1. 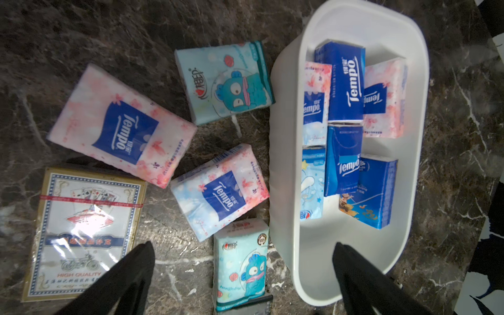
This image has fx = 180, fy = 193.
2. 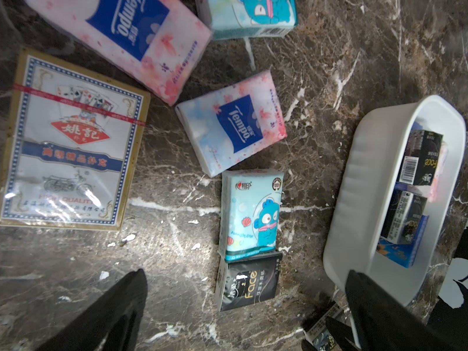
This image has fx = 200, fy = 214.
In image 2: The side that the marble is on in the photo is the right.
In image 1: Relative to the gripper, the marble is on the left.
